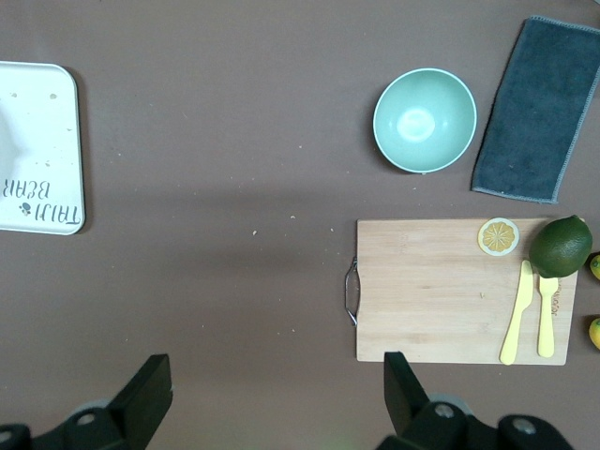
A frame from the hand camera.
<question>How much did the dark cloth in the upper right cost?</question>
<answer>I can't tell its price from the photo.</answer>
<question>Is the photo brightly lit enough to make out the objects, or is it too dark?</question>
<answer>Bright enough to make them out</answer>
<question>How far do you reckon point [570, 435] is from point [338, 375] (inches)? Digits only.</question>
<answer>15.6</answer>
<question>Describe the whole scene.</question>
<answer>A brownish-grey surface is seen from above, with a wooden board on the right holding a lemon slice, an avocado, and a yellow knife and fork. A turquoise bowl and a dark blue-grey cloth lie above the board, and part of a white tray with dark lettering is at the left edge. Black gripper parts show along the bottom.</answer>
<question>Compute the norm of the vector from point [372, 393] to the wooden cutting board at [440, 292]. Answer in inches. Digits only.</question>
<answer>8.4</answer>
